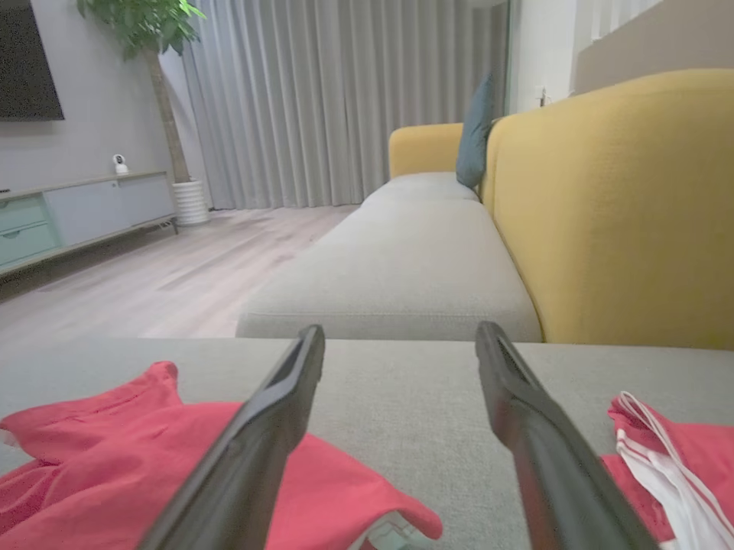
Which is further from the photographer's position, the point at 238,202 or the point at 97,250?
the point at 238,202

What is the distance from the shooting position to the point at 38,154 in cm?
248.0

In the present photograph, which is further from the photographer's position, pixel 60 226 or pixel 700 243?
pixel 60 226

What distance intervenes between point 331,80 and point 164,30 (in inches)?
54.16

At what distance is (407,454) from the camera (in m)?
0.279

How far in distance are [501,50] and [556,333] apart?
3455 millimetres

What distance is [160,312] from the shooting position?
163.6cm

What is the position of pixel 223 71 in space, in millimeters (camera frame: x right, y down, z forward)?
(-1346, -1919, 3781)

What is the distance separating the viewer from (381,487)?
19.7 cm

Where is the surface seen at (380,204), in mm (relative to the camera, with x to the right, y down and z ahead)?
(59, -293, 1604)

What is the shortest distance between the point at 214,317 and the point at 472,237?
42.30 inches

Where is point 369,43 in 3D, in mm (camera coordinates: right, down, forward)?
(30, -2027, 3452)

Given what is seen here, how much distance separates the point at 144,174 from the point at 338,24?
6.811 ft

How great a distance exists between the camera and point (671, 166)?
0.429m

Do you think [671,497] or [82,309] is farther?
[82,309]

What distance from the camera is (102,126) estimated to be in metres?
2.953

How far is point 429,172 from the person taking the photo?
2.768 m

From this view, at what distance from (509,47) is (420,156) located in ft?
4.525

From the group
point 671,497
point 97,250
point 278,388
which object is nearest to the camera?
point 278,388

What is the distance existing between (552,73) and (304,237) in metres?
1.764

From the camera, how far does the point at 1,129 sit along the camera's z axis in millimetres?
2270

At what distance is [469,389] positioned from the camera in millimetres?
351

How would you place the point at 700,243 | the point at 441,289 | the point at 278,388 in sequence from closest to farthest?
1. the point at 278,388
2. the point at 700,243
3. the point at 441,289
